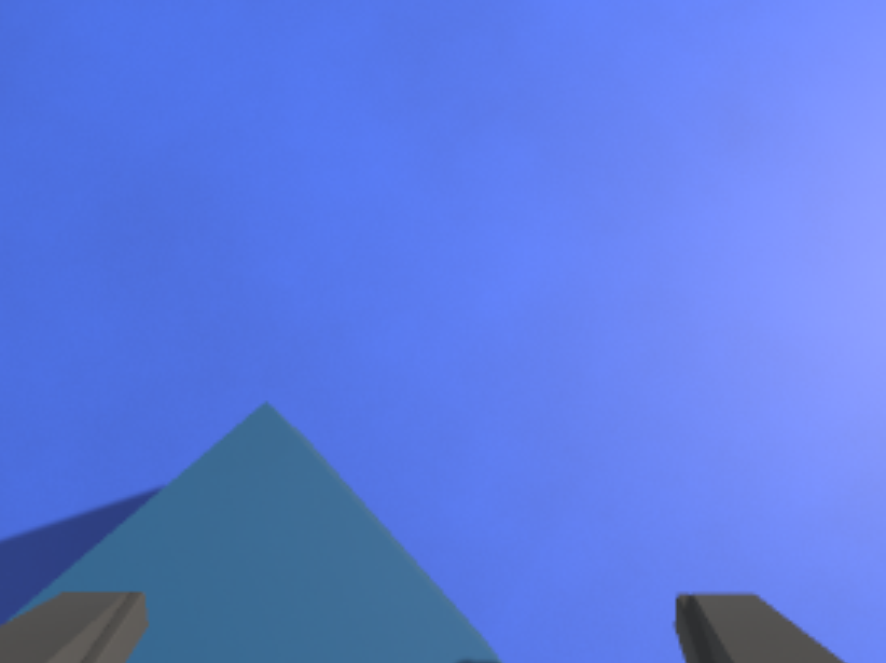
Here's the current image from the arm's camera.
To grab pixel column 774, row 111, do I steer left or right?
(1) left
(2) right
(2) right

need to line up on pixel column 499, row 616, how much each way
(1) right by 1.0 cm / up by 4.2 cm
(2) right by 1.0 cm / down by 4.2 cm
(2) right by 1.0 cm / down by 4.2 cm

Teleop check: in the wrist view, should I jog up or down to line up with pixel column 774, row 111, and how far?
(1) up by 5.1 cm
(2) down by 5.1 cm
(1) up by 5.1 cm

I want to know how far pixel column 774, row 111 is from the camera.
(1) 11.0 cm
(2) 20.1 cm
(2) 20.1 cm

